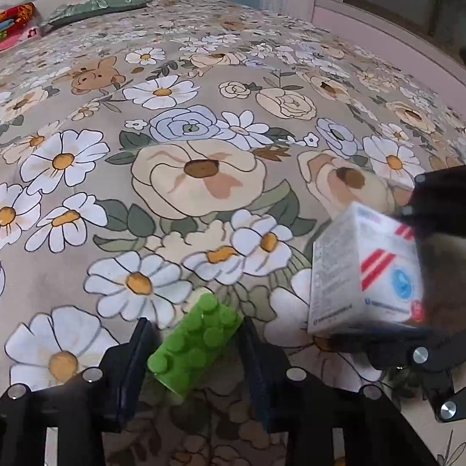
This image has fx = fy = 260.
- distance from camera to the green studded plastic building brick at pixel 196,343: 3.8 inches.
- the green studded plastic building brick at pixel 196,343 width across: 0.8 inches.
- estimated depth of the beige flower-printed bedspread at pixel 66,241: 5.5 inches.
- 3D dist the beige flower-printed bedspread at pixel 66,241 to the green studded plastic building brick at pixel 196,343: 3.9 inches.
